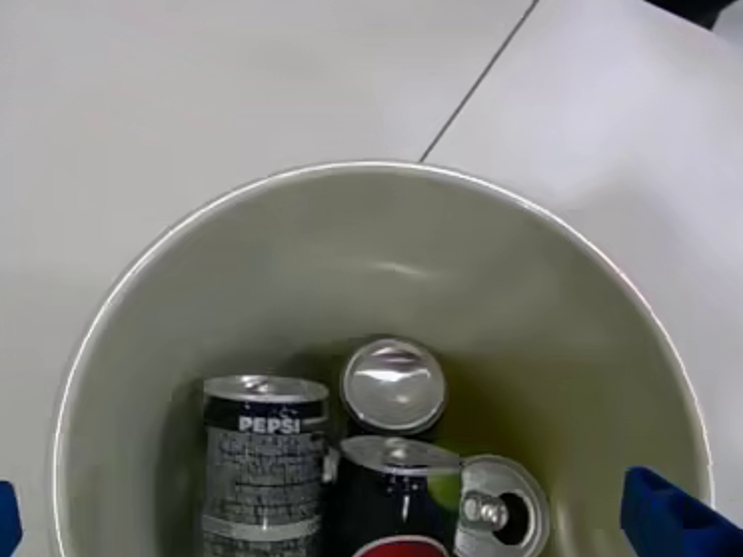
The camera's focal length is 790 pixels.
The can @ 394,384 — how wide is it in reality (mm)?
48 millimeters
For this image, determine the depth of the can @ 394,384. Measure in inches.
14.2 inches
